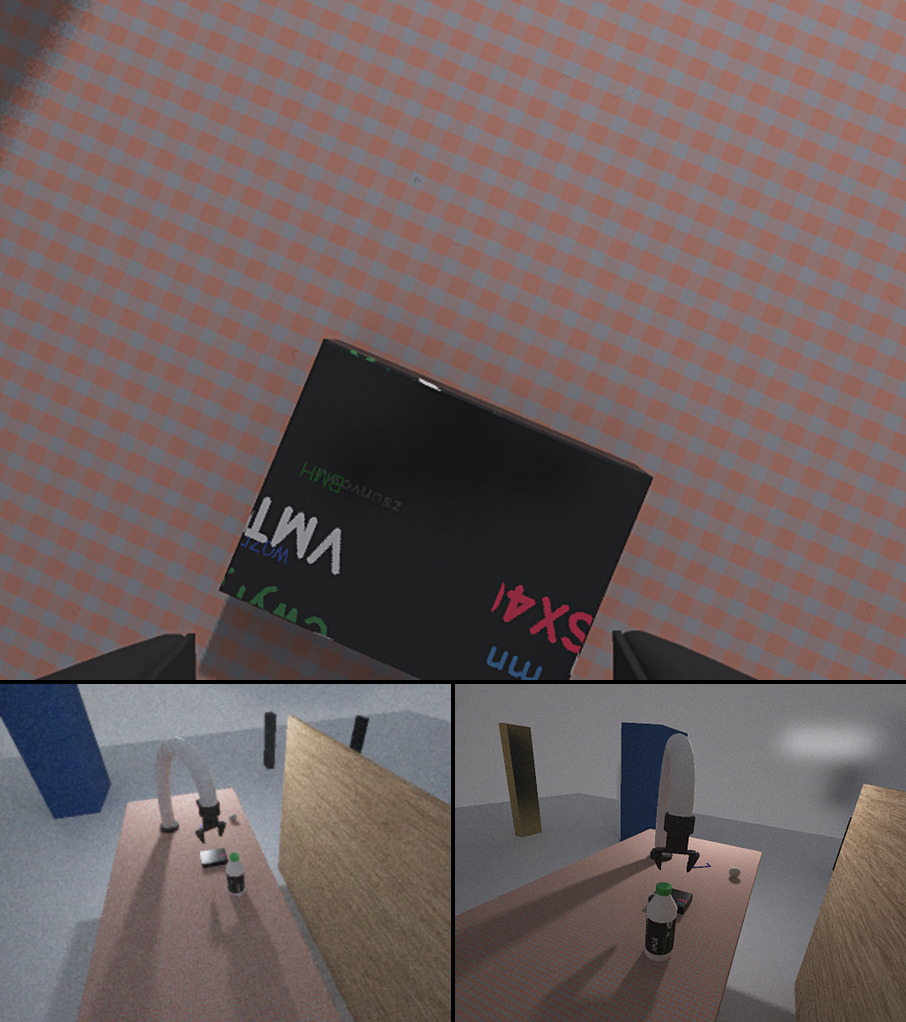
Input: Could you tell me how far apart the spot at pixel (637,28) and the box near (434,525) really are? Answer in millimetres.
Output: 166
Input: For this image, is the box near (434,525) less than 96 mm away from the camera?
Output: no
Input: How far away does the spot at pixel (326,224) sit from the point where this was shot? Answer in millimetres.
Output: 214
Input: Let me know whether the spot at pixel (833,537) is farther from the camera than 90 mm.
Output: yes
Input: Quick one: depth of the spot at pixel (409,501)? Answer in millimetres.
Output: 189
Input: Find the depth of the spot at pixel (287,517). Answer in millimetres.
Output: 190
